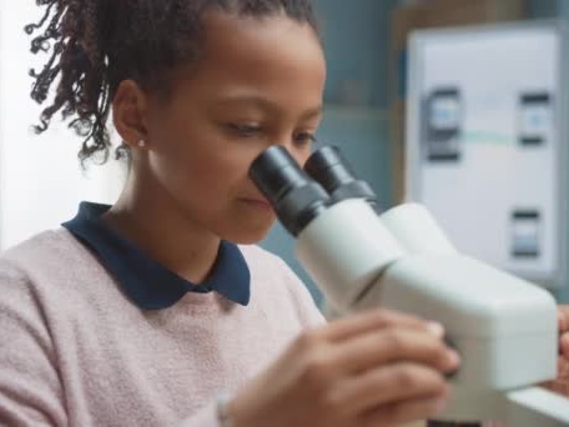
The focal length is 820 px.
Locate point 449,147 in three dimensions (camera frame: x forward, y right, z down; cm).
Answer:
(353, 70, -28)

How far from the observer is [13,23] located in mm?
4171

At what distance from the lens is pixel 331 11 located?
15.6 feet

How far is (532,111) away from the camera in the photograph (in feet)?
11.1

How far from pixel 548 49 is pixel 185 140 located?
2.92 m

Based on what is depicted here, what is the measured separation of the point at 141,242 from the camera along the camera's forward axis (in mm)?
835

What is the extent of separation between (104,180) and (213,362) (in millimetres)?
3425

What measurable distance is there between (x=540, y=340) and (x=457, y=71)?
3146 mm

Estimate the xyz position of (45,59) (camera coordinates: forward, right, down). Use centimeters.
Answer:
(94, -27, -18)

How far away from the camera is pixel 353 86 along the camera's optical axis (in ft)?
15.5

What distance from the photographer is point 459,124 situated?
11.6 ft

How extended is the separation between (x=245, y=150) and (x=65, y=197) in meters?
3.56

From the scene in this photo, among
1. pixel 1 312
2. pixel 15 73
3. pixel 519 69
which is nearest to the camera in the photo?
pixel 1 312

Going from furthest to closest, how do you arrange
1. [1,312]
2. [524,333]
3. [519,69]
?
[519,69], [1,312], [524,333]

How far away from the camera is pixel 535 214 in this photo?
3344 millimetres

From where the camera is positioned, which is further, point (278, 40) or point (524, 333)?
point (278, 40)

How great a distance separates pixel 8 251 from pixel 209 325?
21cm

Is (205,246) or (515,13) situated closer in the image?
(205,246)

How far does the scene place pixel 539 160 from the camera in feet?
11.0

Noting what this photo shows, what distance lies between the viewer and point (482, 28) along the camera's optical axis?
3497mm

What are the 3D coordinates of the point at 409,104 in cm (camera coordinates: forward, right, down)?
(360, 54, -47)

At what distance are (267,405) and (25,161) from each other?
3.95m

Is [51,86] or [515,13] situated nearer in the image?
[51,86]
